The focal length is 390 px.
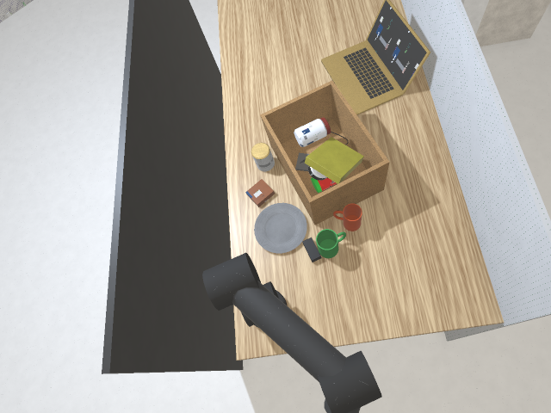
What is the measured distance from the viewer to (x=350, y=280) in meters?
1.352

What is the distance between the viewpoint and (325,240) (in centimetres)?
142.0

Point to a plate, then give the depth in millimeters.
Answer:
[280,228], 1470 millimeters

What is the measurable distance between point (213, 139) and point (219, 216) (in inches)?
18.17

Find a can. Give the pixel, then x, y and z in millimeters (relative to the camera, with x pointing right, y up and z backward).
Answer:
(263, 157), at (-47, 188, -1480)

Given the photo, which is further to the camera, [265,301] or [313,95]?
[313,95]

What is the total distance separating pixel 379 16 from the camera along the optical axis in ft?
5.338

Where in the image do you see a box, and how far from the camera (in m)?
(260, 193), 1.515 m

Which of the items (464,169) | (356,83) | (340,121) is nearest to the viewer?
(464,169)

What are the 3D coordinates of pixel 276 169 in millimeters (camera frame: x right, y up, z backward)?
(6, 152, -1576)

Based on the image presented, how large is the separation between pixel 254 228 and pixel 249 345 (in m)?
0.418

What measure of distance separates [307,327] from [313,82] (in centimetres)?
117.2

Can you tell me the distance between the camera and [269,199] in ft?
5.017

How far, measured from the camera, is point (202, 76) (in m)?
2.219

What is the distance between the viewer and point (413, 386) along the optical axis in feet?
6.219

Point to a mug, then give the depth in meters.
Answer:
[351,214], 1.438 meters

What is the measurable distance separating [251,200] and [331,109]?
490mm

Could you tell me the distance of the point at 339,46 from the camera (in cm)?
176.9

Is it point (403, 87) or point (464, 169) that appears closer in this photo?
point (464, 169)

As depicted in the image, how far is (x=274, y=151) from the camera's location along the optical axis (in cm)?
160.3

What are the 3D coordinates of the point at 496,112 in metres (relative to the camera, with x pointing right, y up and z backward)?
(0.624, 0.267, -1.050)
